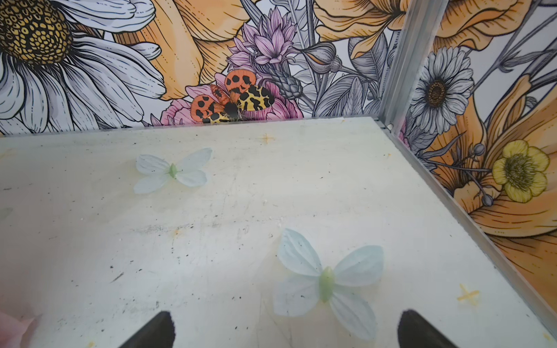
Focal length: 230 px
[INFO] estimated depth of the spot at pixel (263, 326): 175 millimetres
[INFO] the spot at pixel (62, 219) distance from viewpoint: 260 millimetres
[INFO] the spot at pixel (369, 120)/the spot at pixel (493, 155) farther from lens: The spot at pixel (369, 120)
